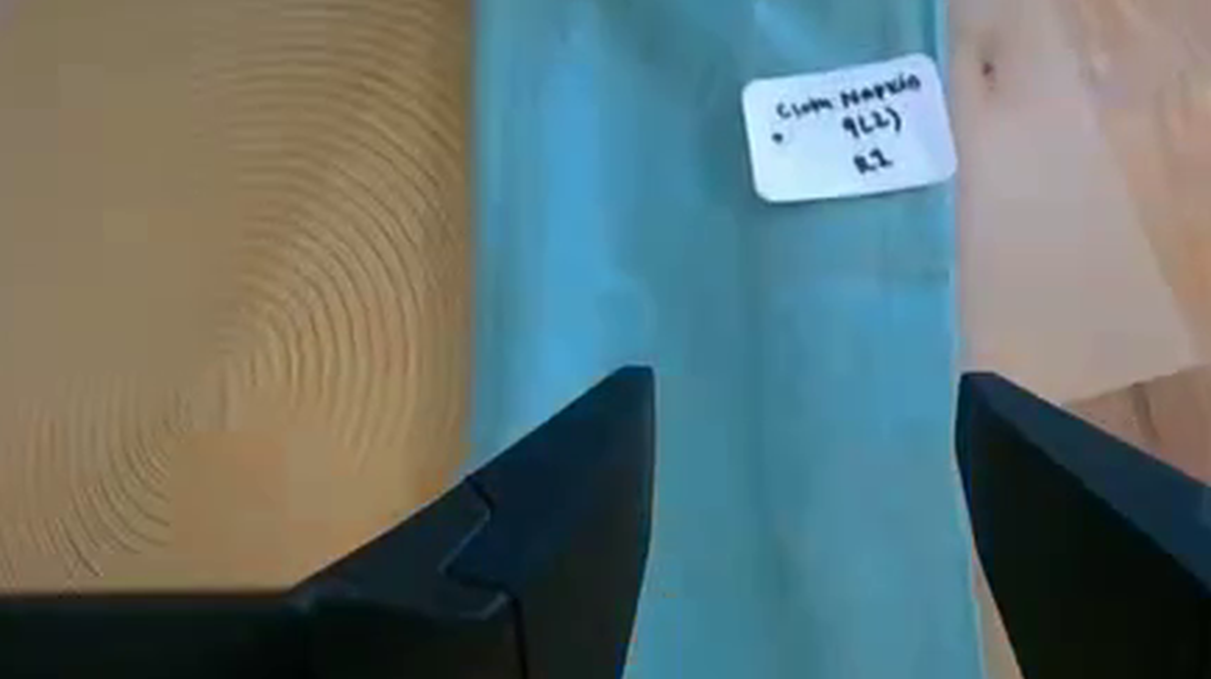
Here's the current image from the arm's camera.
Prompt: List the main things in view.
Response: blue-teal item, white label, wooden surface, two black gripper fingers

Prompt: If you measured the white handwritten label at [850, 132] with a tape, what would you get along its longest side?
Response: 2.0 in

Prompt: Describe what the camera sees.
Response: A flat blue-teal item runs down the middle of the view, over a surface with light wood tones and curved grain lines on the left. Something small and white with dark handwriting is stuck near its upper right edge. Two dark gripper fingers reach in from the bottom.

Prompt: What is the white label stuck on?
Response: the blue-teal item

